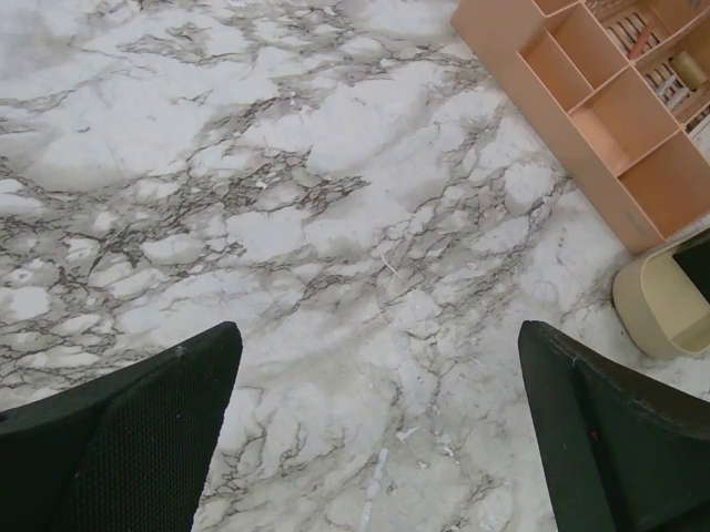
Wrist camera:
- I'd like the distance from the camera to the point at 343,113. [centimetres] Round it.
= 44
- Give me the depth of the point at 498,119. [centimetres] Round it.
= 49
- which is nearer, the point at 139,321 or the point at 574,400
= point at 574,400
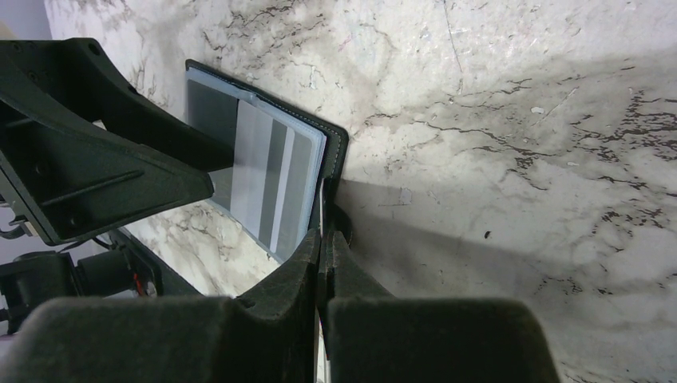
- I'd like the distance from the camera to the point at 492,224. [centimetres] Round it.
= 13
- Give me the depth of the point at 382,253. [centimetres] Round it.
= 18
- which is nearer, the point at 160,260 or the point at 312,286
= point at 312,286
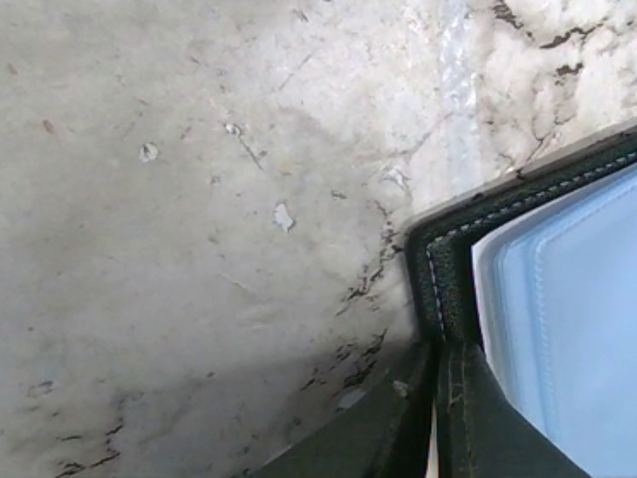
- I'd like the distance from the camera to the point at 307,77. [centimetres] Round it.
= 12
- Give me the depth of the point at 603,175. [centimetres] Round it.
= 15
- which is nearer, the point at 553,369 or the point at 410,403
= point at 410,403
